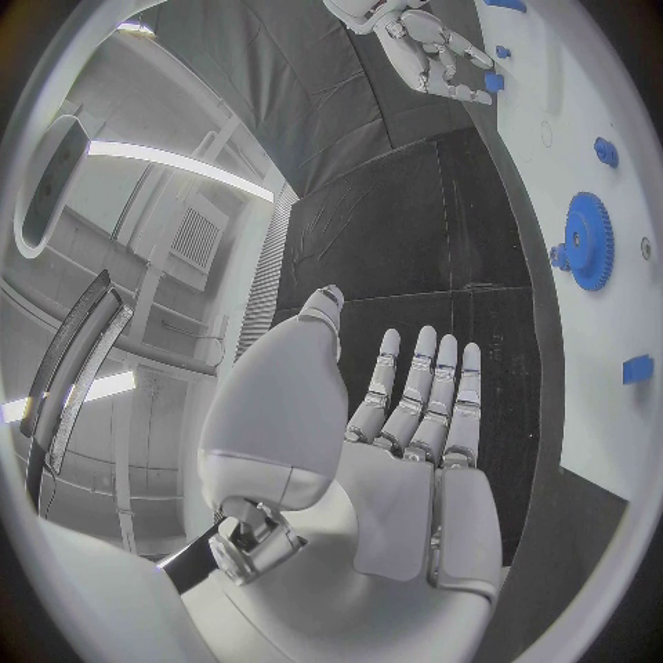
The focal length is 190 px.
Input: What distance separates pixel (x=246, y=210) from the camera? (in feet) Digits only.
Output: 7.2
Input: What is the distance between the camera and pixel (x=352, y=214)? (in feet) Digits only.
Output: 3.3
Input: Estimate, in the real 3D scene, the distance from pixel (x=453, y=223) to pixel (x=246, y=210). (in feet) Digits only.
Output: 8.3
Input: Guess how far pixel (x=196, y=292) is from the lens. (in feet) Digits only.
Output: 6.2
